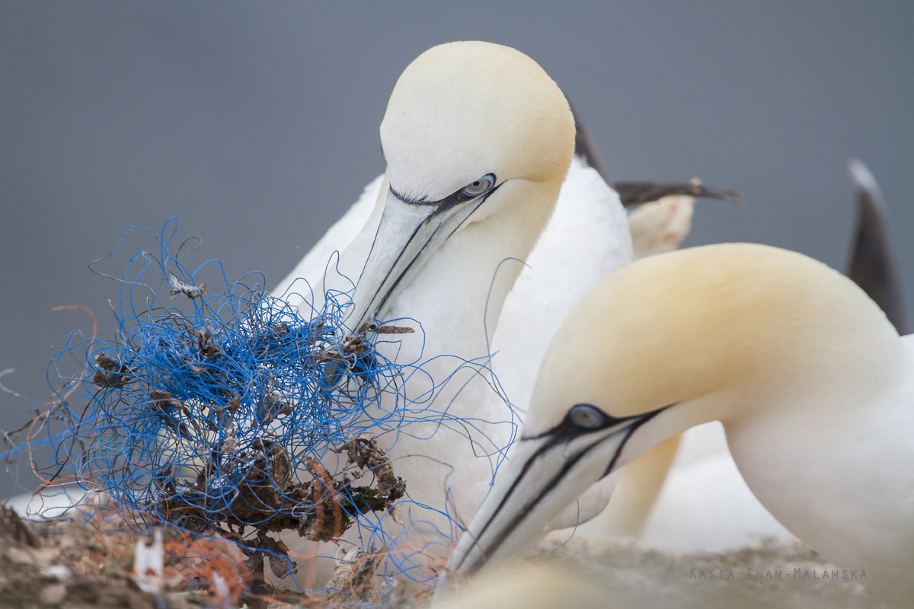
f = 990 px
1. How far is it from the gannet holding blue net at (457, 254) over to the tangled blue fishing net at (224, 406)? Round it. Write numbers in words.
Six inches
